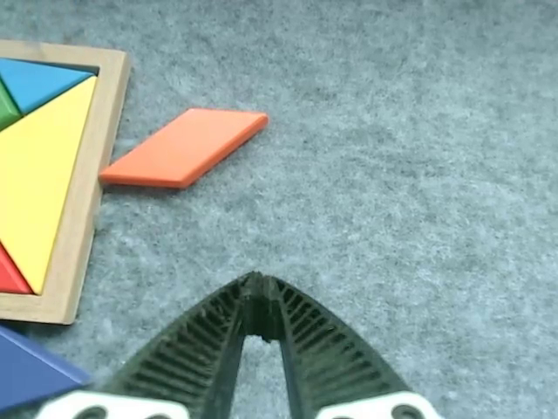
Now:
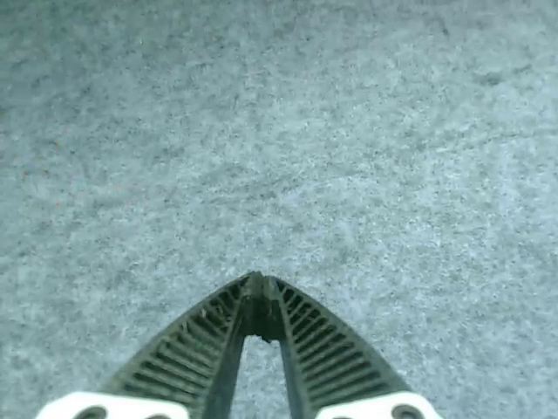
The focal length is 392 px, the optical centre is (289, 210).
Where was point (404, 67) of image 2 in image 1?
out of view
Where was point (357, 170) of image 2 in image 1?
[507, 181]
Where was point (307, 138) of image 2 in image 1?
[466, 129]
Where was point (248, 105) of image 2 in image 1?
[414, 72]
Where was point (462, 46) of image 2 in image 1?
out of view
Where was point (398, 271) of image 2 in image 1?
[522, 299]
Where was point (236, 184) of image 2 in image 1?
[380, 151]
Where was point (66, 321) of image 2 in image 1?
[180, 226]
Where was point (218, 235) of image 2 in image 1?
[348, 196]
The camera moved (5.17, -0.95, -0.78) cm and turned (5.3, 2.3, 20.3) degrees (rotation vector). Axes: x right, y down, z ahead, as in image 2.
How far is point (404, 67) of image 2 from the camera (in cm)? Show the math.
Match in image 1: out of view, so can't triangulate
Depth by eye: about 21.7 cm
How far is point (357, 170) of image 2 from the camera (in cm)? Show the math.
Match in image 1: (507, 181)
Lens distortion: small
Without the rotation = (507, 181) rotated by (-5.3, -2.3, -20.3) degrees = (468, 148)
Shift in x = 468 - 357 = 111 px
Pixels from centre = 468 - 289 = 179 px
Depth = (focal length * move right - pixels from centre * move ahead) / shift = (392 * 5.17 - 179 * (-0.78)) / 111 = (2026.64 - (-139.62)) / 111 = 2166.26 / 111 = 19.5 cm
